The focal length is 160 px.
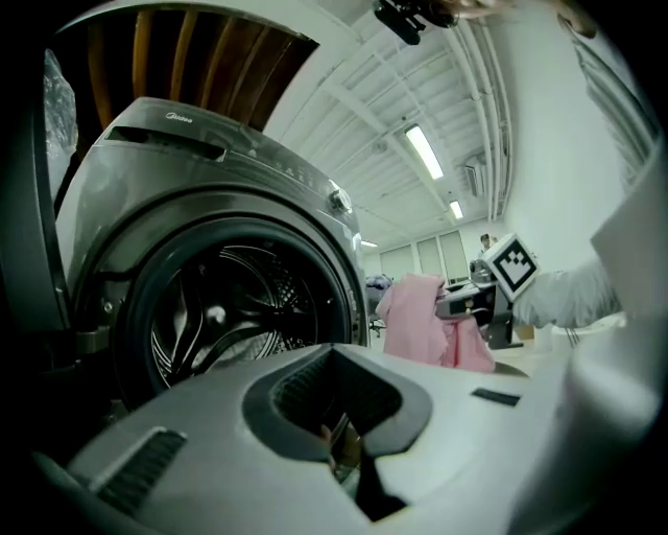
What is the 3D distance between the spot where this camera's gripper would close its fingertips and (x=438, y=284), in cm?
18.7

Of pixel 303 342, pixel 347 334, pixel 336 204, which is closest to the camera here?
pixel 347 334

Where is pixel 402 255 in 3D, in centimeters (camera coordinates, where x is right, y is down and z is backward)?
(260.9, -41.8, -555.8)

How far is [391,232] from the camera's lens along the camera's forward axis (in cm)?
510.3

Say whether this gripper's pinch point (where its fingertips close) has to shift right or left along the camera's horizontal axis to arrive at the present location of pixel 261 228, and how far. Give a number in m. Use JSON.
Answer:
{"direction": "left", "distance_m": 0.118}

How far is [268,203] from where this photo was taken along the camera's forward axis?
9.37 inches

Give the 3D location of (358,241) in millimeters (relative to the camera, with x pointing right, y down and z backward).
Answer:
(76, -72, -448)

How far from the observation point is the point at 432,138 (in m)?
1.707

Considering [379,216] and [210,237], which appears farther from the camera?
[379,216]

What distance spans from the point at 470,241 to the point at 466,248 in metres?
0.247

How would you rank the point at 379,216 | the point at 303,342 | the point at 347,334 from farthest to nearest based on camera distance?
the point at 379,216, the point at 303,342, the point at 347,334

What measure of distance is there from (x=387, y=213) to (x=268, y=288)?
4.034 m

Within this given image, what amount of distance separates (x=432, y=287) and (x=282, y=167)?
1.087 ft

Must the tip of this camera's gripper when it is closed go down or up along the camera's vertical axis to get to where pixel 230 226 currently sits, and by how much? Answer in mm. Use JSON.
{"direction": "up", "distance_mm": 110}

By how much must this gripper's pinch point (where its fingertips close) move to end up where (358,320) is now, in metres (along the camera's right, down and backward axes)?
(0.058, 0.082, -0.271)

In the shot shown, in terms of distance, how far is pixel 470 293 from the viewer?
174 mm

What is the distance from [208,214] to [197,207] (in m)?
0.017

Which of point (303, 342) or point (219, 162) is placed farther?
point (303, 342)

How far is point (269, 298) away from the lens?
0.672m

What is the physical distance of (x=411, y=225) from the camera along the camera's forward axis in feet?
15.024

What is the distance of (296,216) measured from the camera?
284 millimetres

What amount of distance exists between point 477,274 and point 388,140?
2.251 m

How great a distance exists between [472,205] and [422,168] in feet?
8.439

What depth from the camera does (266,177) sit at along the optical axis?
0.756 ft

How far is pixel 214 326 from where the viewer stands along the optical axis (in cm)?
48.2

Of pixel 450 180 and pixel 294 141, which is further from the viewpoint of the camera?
pixel 450 180

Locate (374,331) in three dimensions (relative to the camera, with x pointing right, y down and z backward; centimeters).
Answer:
(83.0, 129.2, -292.9)
